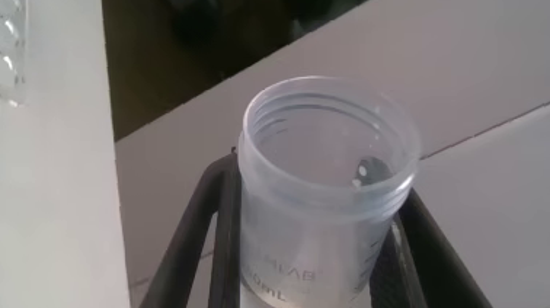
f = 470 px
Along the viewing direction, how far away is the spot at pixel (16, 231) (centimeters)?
The depth is 33.8 cm.
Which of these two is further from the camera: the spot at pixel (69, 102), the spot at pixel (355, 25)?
I think the spot at pixel (355, 25).
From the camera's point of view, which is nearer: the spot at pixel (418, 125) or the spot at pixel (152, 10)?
The spot at pixel (418, 125) is in front.
